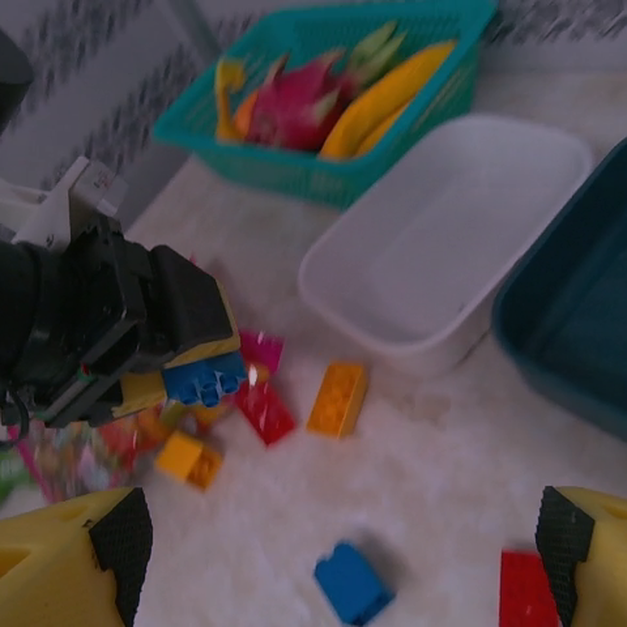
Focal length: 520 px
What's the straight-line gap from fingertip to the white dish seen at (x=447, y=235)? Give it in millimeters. approx. 426 millimetres
